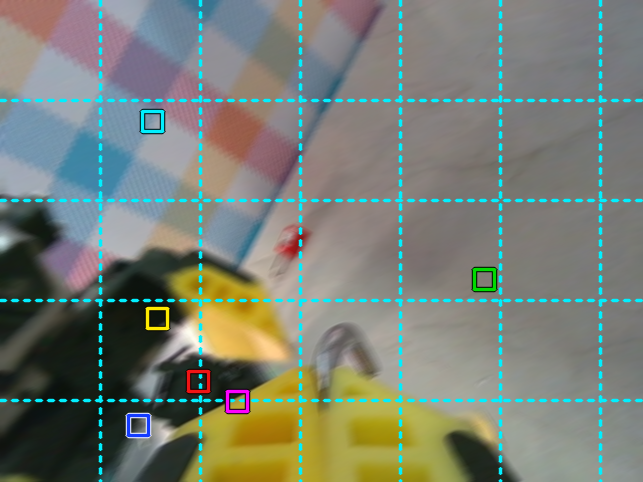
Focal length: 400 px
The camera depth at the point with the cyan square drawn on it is 67.5 cm.
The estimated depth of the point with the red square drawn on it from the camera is 46.5 cm.
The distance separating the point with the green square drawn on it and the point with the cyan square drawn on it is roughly 58.8 cm.
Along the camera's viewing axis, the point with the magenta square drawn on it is 7.5 cm out.
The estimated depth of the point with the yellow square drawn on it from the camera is 20.6 cm.
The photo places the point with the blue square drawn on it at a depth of 19.8 cm.
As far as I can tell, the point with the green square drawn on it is 37.7 cm from the camera.
